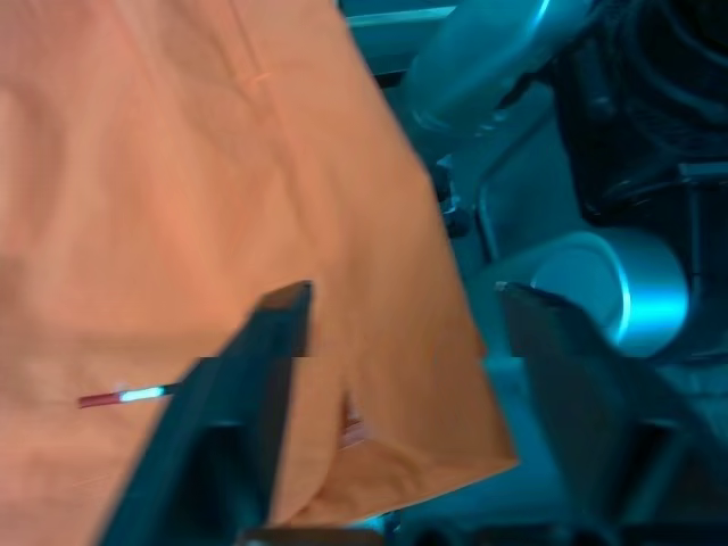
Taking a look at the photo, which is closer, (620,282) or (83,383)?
(83,383)

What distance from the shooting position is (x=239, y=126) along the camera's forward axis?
0.608 feet

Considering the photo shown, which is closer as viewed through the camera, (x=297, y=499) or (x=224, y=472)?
(x=224, y=472)

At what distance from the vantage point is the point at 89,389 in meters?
0.17

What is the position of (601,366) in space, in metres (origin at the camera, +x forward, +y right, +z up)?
(0.074, 0.039, -0.015)

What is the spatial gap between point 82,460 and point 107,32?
184mm

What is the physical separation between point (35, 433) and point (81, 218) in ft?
0.28

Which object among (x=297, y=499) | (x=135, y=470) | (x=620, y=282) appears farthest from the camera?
(x=620, y=282)

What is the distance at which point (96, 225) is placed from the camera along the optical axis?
0.18m

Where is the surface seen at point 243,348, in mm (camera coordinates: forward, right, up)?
(79, -21, -13)

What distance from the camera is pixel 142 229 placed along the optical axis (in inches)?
7.15

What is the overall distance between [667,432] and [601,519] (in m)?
0.02

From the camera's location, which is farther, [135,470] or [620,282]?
[620,282]

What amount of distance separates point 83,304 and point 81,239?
28mm

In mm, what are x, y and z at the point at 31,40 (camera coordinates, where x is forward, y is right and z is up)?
(207, -155, 109)

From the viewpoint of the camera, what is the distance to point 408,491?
15.9 cm

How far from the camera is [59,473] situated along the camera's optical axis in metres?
0.16

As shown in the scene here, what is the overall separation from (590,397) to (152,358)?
5.99 inches

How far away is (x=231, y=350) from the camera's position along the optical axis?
79mm

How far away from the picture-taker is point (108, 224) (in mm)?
184

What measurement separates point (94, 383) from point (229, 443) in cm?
13.1

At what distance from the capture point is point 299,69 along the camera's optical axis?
182 millimetres

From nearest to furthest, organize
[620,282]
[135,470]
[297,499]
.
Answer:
[135,470] < [297,499] < [620,282]
